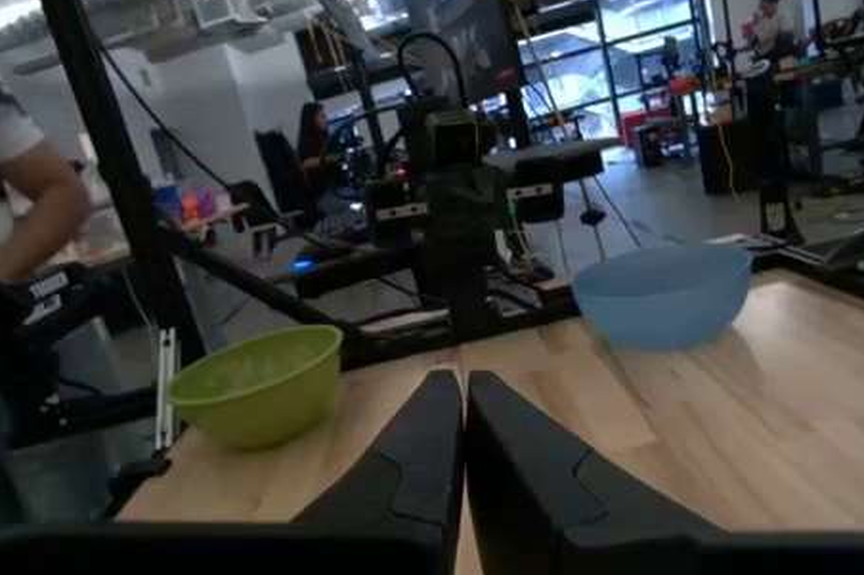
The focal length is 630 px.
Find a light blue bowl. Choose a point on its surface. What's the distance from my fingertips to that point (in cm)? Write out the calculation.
Where the fingertips would meet: pixel (461, 395), depth ≈ 10.9 cm
Light blue bowl: pixel (660, 297), depth ≈ 56.1 cm
Forward = object depth - fingertip depth = 56.1 - 10.9 = 45.2 cm
Right of the fingertips ≈ 22.4 cm
Down from the fingertips ≈ -1.2 cm
Total distance = √(forward² + right² + down²) = √(45.2² + 22.4² + (-1.2)²) = 50.5 cm
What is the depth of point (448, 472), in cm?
6.9
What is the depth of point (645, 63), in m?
4.734
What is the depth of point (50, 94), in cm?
389.9
